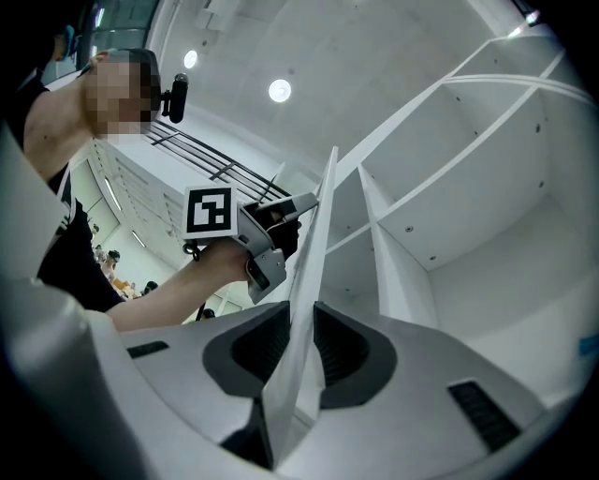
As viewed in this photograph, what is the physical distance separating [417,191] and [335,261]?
9.28 inches

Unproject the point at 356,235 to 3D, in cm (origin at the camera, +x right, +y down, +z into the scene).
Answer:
(11.1, -0.1, 27.6)

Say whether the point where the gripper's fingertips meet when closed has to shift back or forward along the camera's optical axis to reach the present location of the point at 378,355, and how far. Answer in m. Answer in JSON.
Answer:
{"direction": "back", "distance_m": 0.063}

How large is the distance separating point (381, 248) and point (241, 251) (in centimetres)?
19.7

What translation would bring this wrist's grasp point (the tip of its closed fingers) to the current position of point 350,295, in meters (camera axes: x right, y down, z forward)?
(0.182, 0.160, 0.361)

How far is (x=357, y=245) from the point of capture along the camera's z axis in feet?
0.96

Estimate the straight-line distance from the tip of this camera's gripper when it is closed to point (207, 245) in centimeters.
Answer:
13.6

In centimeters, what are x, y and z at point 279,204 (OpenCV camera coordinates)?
(-3.0, -4.2, 18.8)

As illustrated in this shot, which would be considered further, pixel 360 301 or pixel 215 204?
pixel 360 301

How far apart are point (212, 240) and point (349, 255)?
0.28 meters

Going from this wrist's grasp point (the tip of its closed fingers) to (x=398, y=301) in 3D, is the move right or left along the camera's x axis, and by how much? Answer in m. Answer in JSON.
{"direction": "right", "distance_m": 0.133}

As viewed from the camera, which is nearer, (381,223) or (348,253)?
(381,223)

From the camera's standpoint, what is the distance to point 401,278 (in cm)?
18.6

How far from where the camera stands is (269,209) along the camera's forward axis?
0.611 ft

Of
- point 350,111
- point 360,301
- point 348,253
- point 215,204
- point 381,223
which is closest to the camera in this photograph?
point 215,204

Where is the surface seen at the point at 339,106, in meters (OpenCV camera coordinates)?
(0.957, -3.269, 2.763)

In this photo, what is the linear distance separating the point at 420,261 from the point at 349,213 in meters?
0.37

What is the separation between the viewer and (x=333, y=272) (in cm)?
38.8

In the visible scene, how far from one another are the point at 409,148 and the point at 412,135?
0.04 metres

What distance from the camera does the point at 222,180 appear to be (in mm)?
2360

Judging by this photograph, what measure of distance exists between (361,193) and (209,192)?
0.53 metres

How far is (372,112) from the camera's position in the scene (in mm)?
2661

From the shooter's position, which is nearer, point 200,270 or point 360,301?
point 200,270

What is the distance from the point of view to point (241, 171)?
2.85 metres

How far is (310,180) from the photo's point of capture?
13.948ft

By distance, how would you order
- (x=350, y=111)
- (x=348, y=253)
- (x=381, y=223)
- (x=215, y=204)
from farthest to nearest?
(x=350, y=111) > (x=348, y=253) > (x=381, y=223) > (x=215, y=204)

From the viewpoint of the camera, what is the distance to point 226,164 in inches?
104.67
